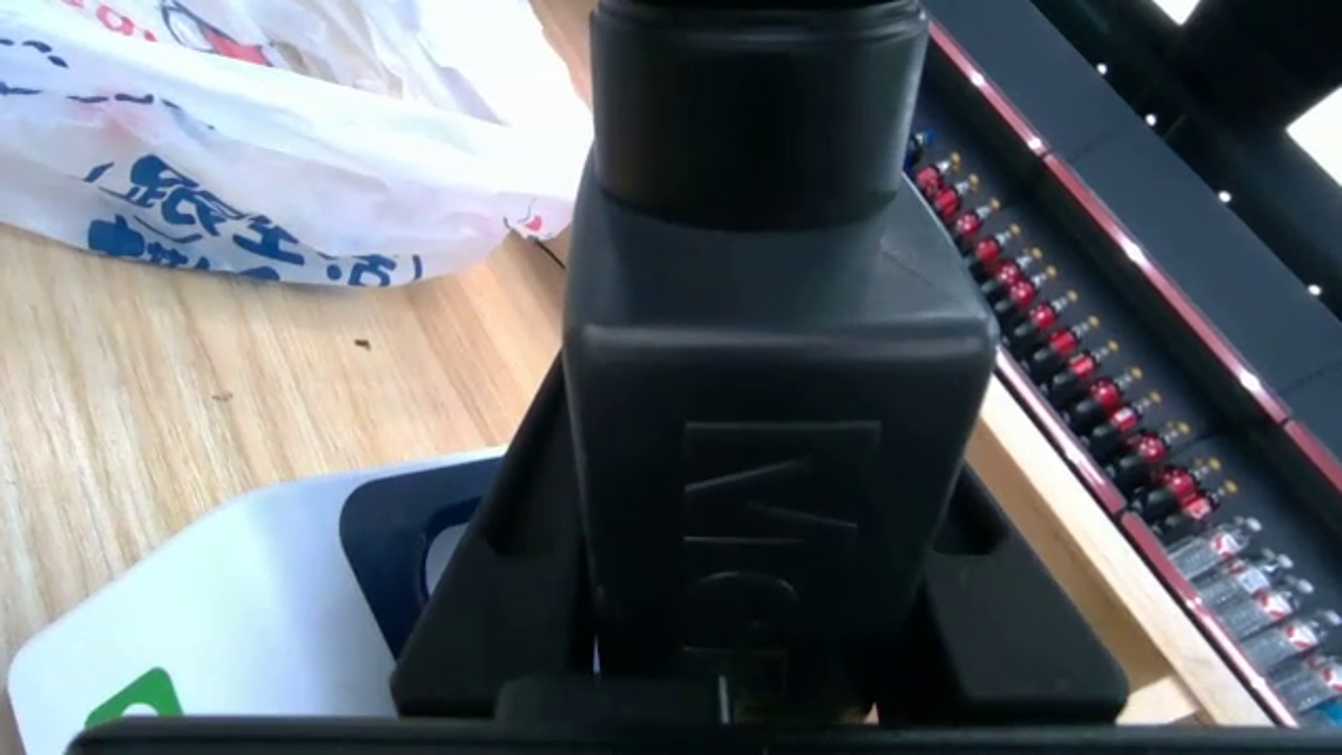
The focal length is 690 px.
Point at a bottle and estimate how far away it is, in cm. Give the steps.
Position in the image: (1200, 552)
Opposite edges: (1175, 565), (1258, 524)
Size in pixels = √((1258 - 1175)² + (565 - 524)²) = 93 px
Physical size ≈ 19.3 cm
Distance = focal length · physical size / size in pixels = 690 · 19.3 / 93 = 143.2 cm
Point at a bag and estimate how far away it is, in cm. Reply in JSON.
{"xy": [277, 139], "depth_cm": 16.5}
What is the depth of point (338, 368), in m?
0.219
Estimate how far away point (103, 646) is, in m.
0.097
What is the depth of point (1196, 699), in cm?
30.3
